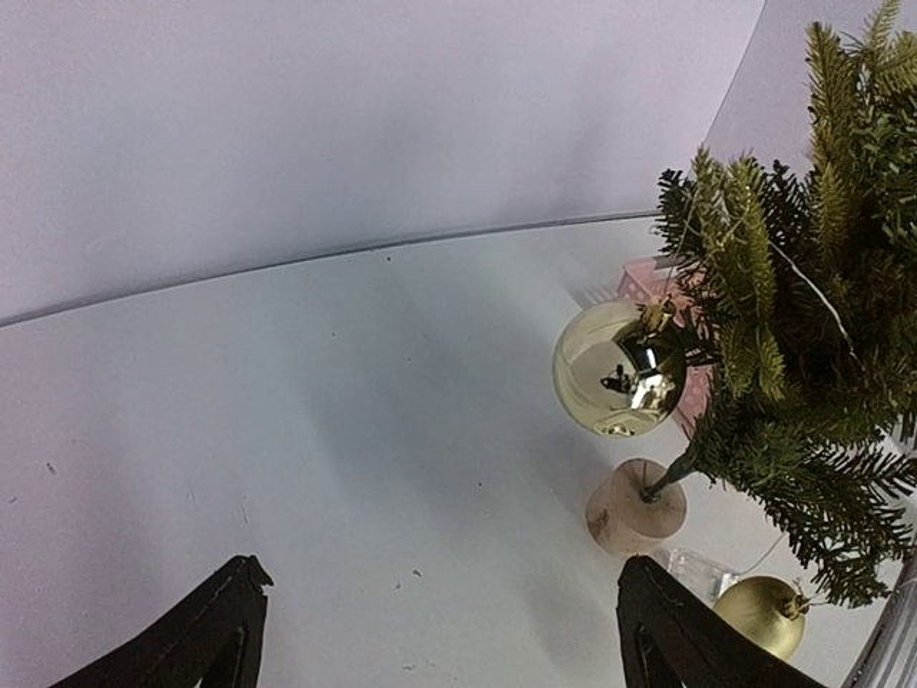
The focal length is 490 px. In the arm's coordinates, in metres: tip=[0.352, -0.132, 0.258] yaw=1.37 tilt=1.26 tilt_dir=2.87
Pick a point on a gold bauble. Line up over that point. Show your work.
Gold bauble: pixel (619, 371)
Spot straight below the gripper: (367, 686)
Error right in the image: about 0.073 m
Error up in the image: about 0.089 m
Image right, in the arm's axes = (cos(yaw), sin(yaw)) = (cos(1.37), sin(1.37)) = (0.199, 0.980)
Image up, in the arm's axes = (-sin(yaw), cos(yaw)) = (-0.980, 0.199)
Move = error right * image right + error up * image up = 0.073 * (0.199, 0.980) + 0.089 * (-0.980, 0.199) = (-0.073, 0.089) m
New position = tip + move = (0.352, -0.132) + (-0.073, 0.089) = (0.279, -0.043) m
Length of the move = sqrt((-0.073)^2 + 0.089^2) = 0.115 m
Lined up before moving (within 0.02 m)? 0.115 >= 0.02, so no
